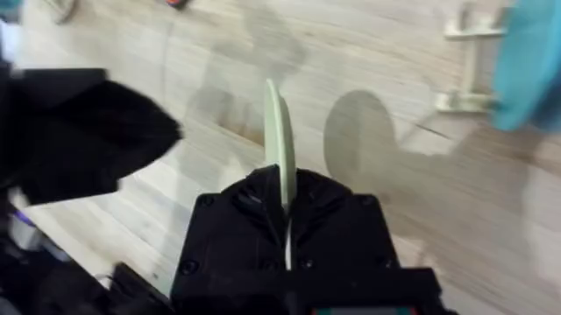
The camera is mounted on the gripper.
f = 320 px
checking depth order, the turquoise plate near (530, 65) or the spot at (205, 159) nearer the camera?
The turquoise plate near (530, 65).

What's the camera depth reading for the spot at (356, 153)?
354 mm.

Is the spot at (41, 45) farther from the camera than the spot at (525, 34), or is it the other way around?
The spot at (41, 45).

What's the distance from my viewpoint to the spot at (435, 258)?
324 mm.

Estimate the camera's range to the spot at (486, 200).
301 mm.

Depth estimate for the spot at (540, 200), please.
283 mm.

